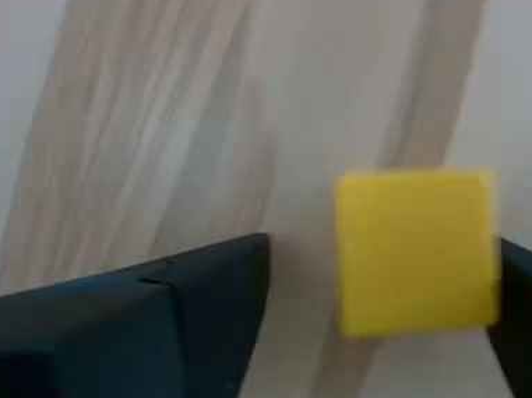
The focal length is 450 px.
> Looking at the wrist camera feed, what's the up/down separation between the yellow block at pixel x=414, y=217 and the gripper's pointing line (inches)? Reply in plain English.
Relative to where the jaws point in the wrist view, the yellow block is 0.7 inches up.
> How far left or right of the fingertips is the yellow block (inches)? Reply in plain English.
In the left-right direction, the yellow block is displaced from the claw by 0.3 inches right.
